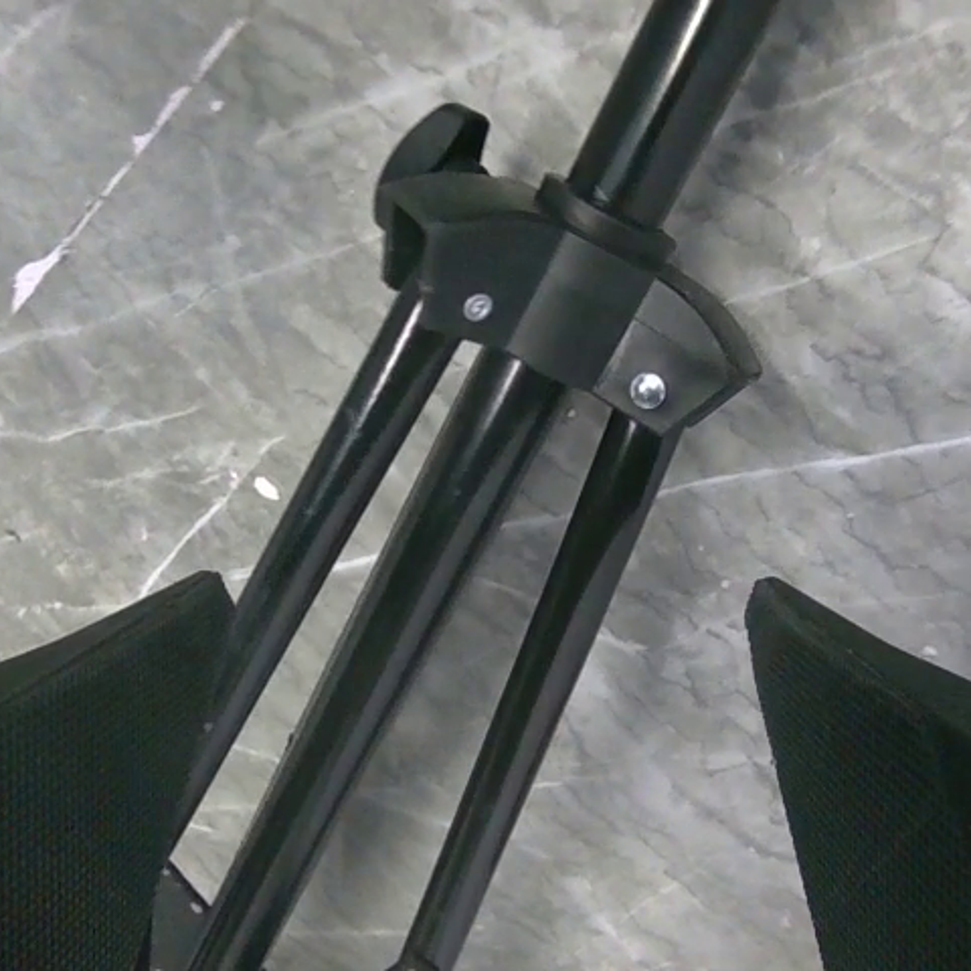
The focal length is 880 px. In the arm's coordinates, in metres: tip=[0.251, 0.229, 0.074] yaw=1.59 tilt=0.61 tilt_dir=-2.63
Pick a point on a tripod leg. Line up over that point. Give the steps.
Tripod leg: pixel (508, 399)
Where the gripper would land: (584, 468)
Error right in the image ≈ -0.001 m
Error up in the image ≈ 0.029 m
Image right, in the arm's axes = (cos(yaw), sin(yaw)) = (cos(1.59), sin(1.59)) = (-0.019, 1.000)
Image up, in the arm's axes = (-sin(yaw), cos(yaw)) = (-1.000, -0.019)
Move = error right × image right + error up × image up = -0.001 × (-0.019, 1.000) + 0.029 × (-1.000, -0.019) = (-0.029, -0.002) m
Target = tip + move = (0.251, 0.229) + (-0.029, -0.002) = (0.222, 0.227) m
Distance to move = √((-0.029)² + (-0.002)²) = 0.029 m
Lined up already (within 0.02 m)? 0.029 ≥ 0.02, so no
